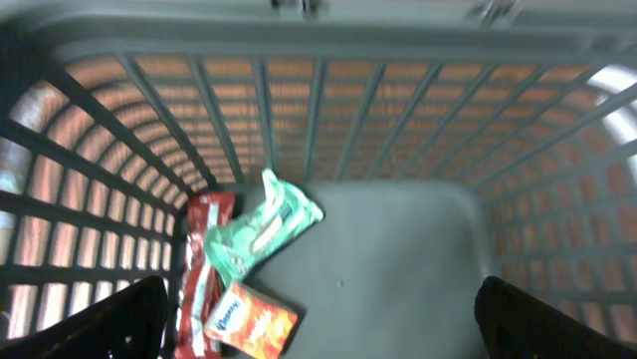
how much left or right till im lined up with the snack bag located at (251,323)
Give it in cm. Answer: Roughly 6.5cm to the left for the snack bag located at (251,323).
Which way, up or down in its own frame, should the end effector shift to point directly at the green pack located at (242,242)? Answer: In the gripper frame, the vertical direction toward the green pack located at (242,242) is down.
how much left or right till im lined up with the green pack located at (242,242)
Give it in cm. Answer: Roughly 7.7cm to the left for the green pack located at (242,242).
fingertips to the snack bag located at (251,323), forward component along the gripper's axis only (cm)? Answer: Estimated 14.3cm.
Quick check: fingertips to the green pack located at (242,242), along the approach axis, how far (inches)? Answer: I'd say 7.4in.
